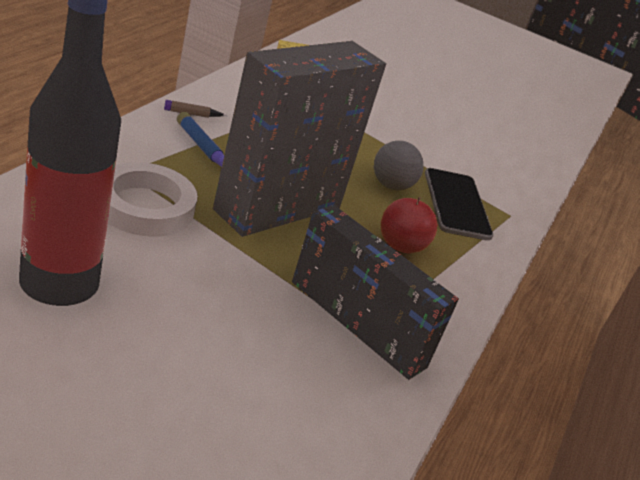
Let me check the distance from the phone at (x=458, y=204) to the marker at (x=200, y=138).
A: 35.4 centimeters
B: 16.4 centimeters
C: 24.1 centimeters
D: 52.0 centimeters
A
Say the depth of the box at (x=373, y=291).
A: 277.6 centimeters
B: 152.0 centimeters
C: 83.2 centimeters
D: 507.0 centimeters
C
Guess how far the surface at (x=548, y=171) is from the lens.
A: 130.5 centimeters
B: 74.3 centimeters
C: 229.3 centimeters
A
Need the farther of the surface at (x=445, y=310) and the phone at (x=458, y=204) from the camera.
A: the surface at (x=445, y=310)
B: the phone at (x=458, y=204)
B
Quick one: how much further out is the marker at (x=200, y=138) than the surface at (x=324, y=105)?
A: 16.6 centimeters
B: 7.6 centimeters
A
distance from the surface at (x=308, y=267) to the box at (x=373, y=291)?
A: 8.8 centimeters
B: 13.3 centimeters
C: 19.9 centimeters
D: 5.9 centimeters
A
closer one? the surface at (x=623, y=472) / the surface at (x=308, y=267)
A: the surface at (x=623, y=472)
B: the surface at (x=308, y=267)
B
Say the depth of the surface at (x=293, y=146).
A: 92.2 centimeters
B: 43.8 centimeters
A
